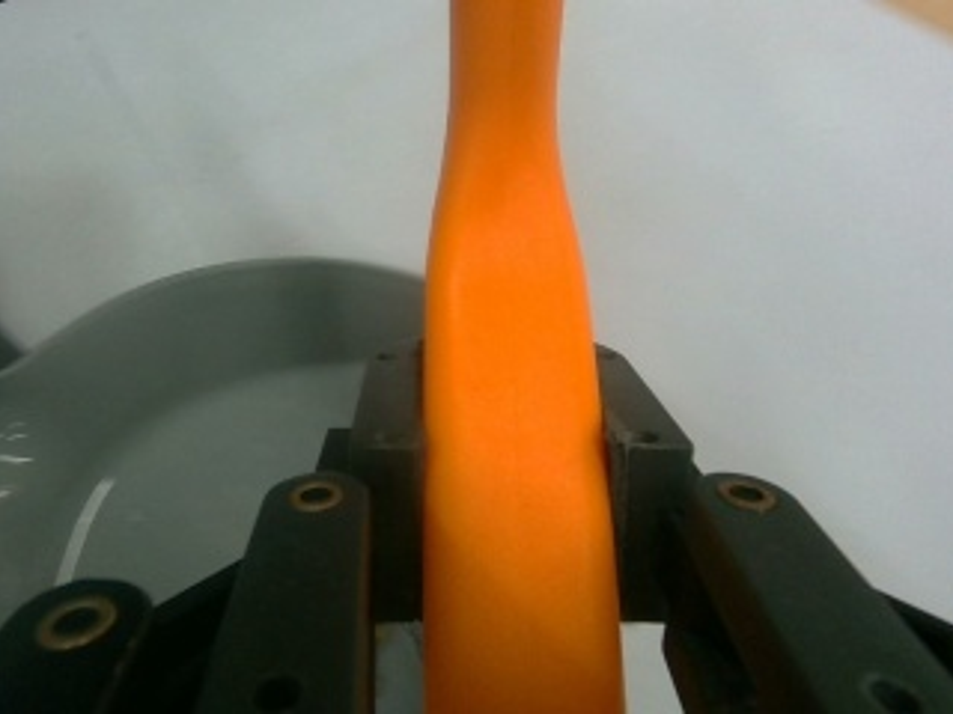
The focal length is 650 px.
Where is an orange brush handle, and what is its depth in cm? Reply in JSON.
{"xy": [519, 605], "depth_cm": 7.3}
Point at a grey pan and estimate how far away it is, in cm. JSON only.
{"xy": [90, 462], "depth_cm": 19.4}
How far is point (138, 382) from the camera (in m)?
0.188
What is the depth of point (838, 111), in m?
0.248
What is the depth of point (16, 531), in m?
0.181
